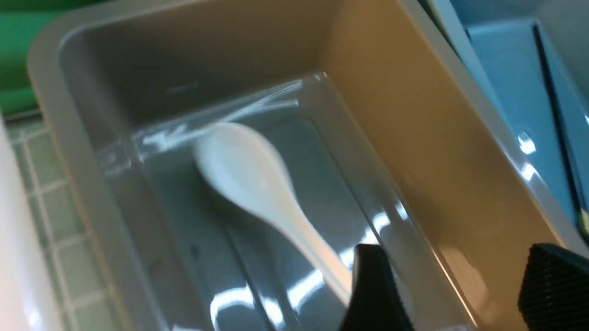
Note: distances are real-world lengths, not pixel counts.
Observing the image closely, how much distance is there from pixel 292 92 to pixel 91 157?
164mm

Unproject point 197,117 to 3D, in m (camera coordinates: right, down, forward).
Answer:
(-0.067, -0.036, 0.282)

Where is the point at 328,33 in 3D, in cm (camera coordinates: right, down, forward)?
(2.2, -9.4, 28.5)

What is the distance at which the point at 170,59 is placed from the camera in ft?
0.769

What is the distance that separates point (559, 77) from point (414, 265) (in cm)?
24.4

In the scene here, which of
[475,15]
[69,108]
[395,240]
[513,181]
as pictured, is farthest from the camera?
[475,15]

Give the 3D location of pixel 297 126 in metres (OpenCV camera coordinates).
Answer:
(0.001, -0.032, 0.297)

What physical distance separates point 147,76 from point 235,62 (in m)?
0.058

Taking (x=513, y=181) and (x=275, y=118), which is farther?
(x=275, y=118)

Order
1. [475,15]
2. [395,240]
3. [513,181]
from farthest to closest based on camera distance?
1. [475,15]
2. [395,240]
3. [513,181]

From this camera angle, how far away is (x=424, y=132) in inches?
10.33

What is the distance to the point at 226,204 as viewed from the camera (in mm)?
266

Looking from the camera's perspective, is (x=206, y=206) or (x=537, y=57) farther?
(x=537, y=57)

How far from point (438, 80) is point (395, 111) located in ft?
0.133

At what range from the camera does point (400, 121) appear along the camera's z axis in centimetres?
27.5

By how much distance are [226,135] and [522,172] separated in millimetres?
170

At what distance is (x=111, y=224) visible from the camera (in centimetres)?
16.6

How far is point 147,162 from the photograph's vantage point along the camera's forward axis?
25.7 centimetres

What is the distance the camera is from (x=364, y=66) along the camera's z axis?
0.924ft

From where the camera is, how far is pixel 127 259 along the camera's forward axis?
16.5 centimetres

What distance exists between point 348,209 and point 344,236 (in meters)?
0.019

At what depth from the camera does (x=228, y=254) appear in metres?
0.255
